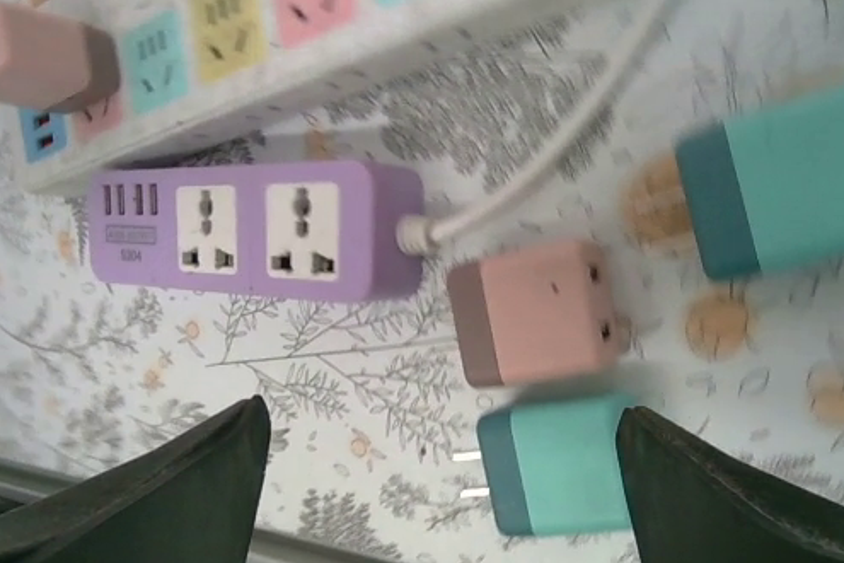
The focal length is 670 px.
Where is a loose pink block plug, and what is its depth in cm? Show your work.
Location: (532, 313)
Edge pixels: (457, 330), (612, 299)
Size in pixels = √((612 − 457)² + (330 − 299)²) = 158 px
Real size ≈ 4.9 cm
Depth = focal length × real size ÷ size in pixels = 670 × 4.9 ÷ 158 = 20.8 cm
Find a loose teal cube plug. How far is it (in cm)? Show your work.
Location: (558, 466)
Edge pixels: (554, 397), (568, 535)
Size in pixels = √((568 − 554)² + (535 − 397)²) = 139 px
Real size ≈ 4.2 cm
Depth = focal length × real size ÷ size in pixels = 670 × 4.2 ÷ 139 = 20.2 cm
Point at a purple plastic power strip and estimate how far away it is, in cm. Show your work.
Location: (260, 232)
Edge pixels: (254, 166), (254, 294)
Size in pixels = 294 − 166 = 128 px
Real size ≈ 4.7 cm
Depth = focal length × real size ÷ size in pixels = 670 × 4.7 ÷ 128 = 24.6 cm
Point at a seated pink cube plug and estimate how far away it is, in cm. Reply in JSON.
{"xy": [29, 57], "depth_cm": 24.7}
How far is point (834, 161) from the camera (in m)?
0.158
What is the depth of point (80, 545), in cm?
7.5
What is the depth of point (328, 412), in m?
0.281
